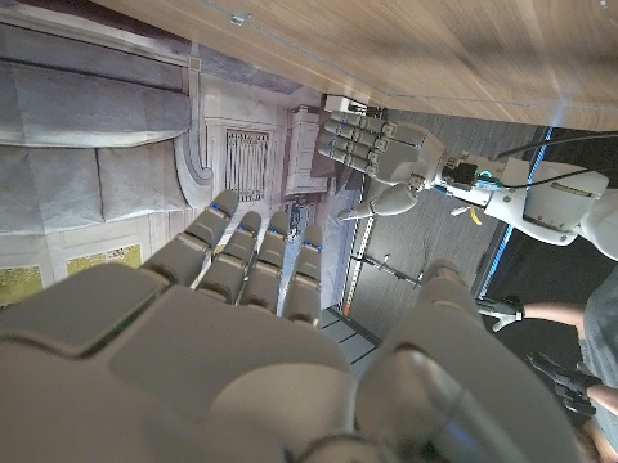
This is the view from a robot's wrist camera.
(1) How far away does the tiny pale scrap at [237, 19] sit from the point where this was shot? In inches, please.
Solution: 17.2 inches
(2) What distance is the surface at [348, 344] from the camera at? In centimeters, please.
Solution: 234.4 centimeters
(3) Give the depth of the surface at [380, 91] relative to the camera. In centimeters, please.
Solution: 73.7 centimeters
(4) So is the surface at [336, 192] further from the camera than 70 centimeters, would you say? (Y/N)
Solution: Y
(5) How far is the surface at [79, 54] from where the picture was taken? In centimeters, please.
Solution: 50.3 centimeters
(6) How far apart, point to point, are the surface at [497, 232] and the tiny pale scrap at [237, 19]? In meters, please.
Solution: 1.786 meters
